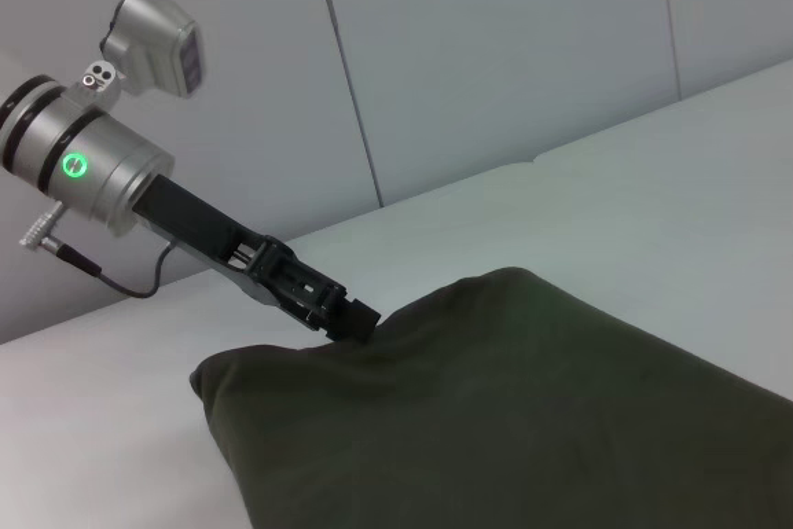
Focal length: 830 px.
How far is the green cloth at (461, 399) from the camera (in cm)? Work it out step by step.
Real span: about 31.0 cm
Edge pixels: (202, 399), (782, 399)
Span in pixels = 782 - 202 = 580 px
Distance = focal length * real span / span in pixels = 830 * 31.0 / 580 = 44.4 cm
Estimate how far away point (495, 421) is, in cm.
42.4
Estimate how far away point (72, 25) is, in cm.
70.4
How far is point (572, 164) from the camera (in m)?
0.836
